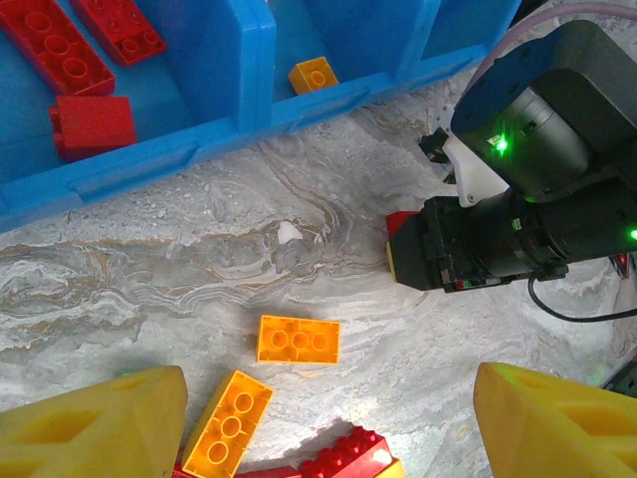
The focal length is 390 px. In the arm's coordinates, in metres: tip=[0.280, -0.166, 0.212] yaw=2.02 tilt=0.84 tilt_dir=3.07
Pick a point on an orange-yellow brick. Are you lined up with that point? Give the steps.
Orange-yellow brick: pixel (220, 438)
Going straight down, the gripper lands at: (187, 357)
Error right in the image ≈ 0.022 m
Error up in the image ≈ -0.049 m
Image right, in the arm's axes = (cos(yaw), sin(yaw)) = (cos(2.02), sin(2.02)) = (-0.434, 0.901)
Image up, in the arm's axes = (-sin(yaw), cos(yaw)) = (-0.901, -0.434)
Move = error right × image right + error up × image up = 0.022 × (-0.434, 0.901) + (-0.049) × (-0.901, -0.434) = (0.035, 0.041) m
Target = tip + move = (0.280, -0.166) + (0.035, 0.041) = (0.315, -0.125) m
Length of the move = √(0.035² + 0.041²) = 0.054 m
Lined up (within 0.02 m)? 0.054 ≥ 0.02, so no
